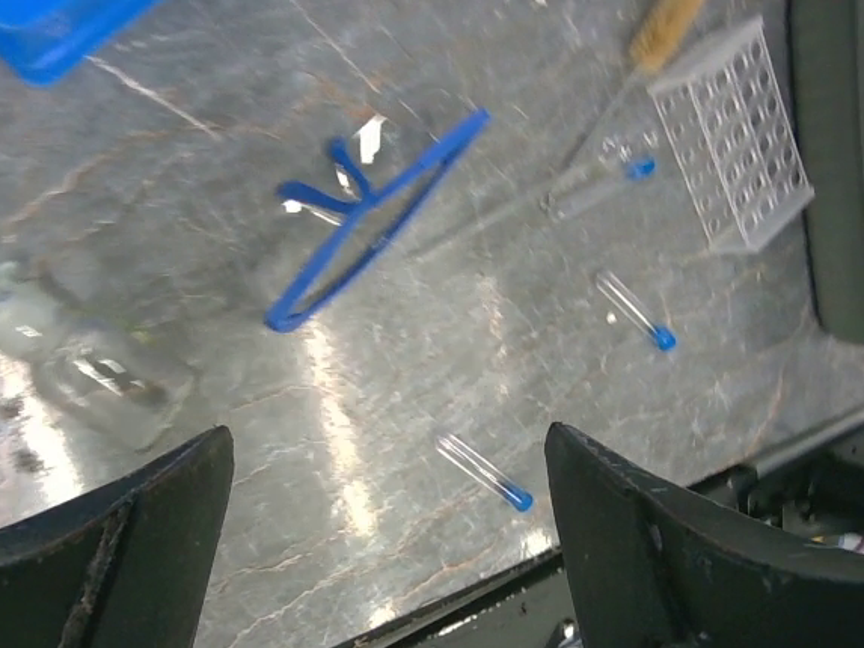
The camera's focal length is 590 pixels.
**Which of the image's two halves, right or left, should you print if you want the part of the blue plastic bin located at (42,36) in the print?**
left

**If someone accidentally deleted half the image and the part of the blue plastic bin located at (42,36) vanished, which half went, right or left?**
left

